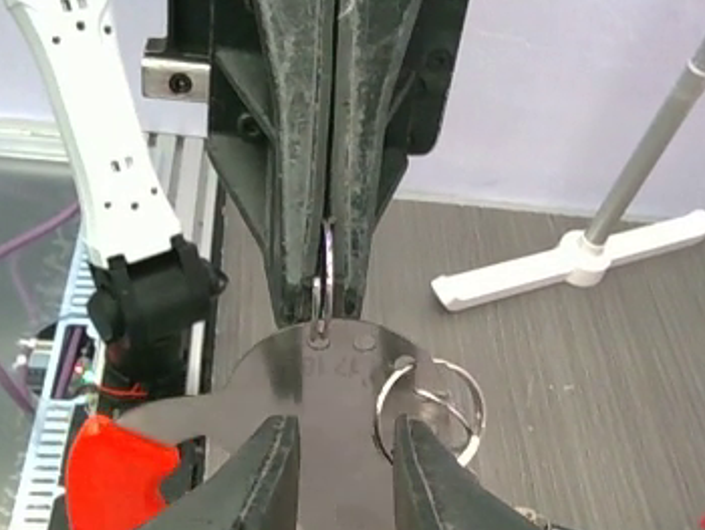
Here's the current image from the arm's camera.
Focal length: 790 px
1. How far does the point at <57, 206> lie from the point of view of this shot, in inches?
Around 31.3 inches
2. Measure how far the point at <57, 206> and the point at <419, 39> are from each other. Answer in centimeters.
Around 68.1 centimeters
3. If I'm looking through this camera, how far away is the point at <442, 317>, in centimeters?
Around 77.6 centimeters
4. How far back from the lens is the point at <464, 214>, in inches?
Around 34.9 inches
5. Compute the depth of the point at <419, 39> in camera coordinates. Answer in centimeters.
Around 18.9 centimeters
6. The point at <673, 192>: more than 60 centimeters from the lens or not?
Yes
